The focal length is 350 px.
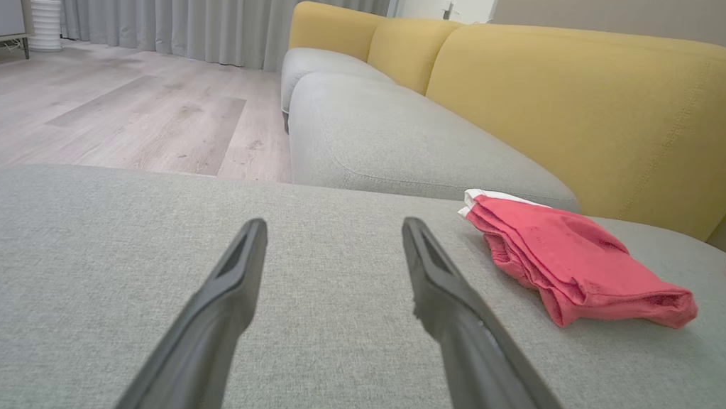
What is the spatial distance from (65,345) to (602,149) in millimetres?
934

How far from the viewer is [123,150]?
1193mm

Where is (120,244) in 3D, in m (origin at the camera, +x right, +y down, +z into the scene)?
(-0.187, 0.031, 0.250)

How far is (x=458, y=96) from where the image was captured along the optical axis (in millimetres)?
1380

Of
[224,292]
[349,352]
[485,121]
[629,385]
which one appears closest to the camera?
[224,292]

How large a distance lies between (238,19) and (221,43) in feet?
0.900

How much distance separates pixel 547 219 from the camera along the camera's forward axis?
0.325 meters

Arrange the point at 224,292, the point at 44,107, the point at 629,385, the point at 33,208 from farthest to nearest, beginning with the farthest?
the point at 44,107
the point at 33,208
the point at 629,385
the point at 224,292

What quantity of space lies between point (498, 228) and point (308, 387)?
0.705ft

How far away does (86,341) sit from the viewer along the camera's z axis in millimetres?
177

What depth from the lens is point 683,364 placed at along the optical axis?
0.889 feet

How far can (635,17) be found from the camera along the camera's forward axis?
3.456ft

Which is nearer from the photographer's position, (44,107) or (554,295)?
(554,295)

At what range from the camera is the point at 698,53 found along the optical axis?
0.663 meters

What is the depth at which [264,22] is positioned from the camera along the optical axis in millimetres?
3185

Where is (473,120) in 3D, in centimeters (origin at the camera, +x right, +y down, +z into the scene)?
(38.9, -29.9, 126.2)

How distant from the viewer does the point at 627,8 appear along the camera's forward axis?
1081mm

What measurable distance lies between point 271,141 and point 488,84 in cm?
95.1

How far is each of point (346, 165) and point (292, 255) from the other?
375 millimetres

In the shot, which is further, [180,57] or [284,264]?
[180,57]

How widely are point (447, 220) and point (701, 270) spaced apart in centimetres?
32.8

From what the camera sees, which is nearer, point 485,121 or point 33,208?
point 33,208

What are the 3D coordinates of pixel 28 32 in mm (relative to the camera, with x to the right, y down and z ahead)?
(-2174, -1127, 1980)
